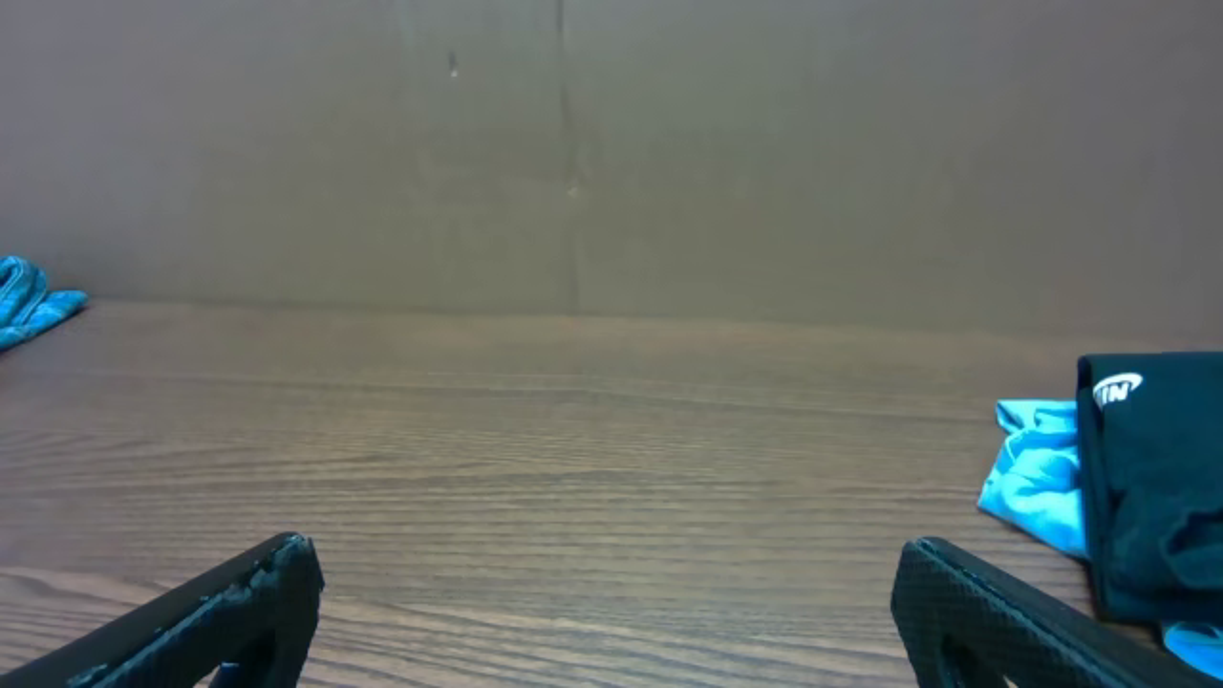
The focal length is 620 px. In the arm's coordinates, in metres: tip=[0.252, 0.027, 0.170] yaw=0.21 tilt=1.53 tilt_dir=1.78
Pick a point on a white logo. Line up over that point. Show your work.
White logo: at (1115, 388)
Where the gripper would land: below the image
Offset right in the image ≈ 0.288 m
Offset up in the image ≈ 0.235 m
Image right, in the arm's axes = (cos(yaw), sin(yaw)) = (cos(0.21), sin(0.21)) = (0.978, 0.208)
Image up, in the arm's axes = (-sin(yaw), cos(yaw)) = (-0.208, 0.978)
Move = offset right * image right + offset up * image up = 0.288 * (0.978, 0.208) + 0.235 * (-0.208, 0.978) = (0.233, 0.290) m
Goal = tip + move = (0.252, 0.027) + (0.233, 0.290) = (0.485, 0.317) m
Distance to move = sqrt(0.233^2 + 0.290^2) = 0.372 m
Lined up already (within 0.02 m)? 0.372 >= 0.02, so no
